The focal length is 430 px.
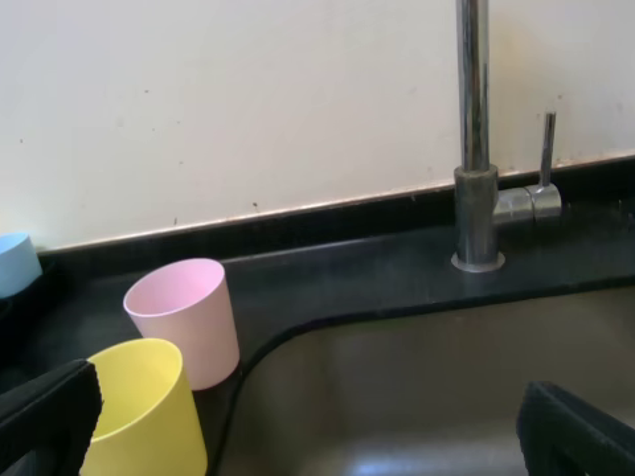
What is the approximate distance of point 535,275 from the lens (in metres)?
0.396

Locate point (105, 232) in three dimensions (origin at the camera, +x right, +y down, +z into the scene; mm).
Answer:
(-261, -7, 525)

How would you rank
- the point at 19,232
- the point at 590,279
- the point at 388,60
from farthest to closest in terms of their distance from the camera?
the point at 19,232 → the point at 388,60 → the point at 590,279

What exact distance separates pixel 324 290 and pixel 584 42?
36.8cm

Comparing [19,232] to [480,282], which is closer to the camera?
[480,282]

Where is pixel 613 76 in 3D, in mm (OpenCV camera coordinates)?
(312, -171, 462)

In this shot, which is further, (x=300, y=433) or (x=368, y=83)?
(x=368, y=83)

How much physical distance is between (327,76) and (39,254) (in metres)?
0.409

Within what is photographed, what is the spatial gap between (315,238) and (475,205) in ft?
0.611

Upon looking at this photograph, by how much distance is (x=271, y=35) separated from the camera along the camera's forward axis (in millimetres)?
437

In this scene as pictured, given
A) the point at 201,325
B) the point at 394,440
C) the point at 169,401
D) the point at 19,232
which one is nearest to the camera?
the point at 169,401

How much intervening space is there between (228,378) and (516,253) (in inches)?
11.89

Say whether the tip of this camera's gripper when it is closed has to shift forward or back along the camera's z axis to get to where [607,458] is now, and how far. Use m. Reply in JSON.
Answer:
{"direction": "back", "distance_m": 0.025}

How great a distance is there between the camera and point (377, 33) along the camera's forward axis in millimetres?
437

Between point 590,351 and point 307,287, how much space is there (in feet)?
0.877

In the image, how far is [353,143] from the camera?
0.479 meters

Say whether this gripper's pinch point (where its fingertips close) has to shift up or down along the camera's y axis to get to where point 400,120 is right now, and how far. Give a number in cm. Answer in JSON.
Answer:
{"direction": "up", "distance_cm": 16.2}

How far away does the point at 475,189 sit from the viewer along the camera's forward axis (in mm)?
391

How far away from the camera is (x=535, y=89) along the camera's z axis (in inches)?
18.42

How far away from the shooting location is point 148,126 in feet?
1.553

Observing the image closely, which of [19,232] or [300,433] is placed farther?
[19,232]

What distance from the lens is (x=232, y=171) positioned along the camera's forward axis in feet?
1.615

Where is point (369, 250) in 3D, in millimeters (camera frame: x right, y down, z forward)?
(58, 14, 484)

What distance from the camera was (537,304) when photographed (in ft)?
1.245

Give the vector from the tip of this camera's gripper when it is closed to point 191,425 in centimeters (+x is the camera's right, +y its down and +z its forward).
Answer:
(-7.0, 7.0, 14.4)

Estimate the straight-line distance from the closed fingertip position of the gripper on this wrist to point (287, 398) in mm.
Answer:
302

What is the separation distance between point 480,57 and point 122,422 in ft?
1.234
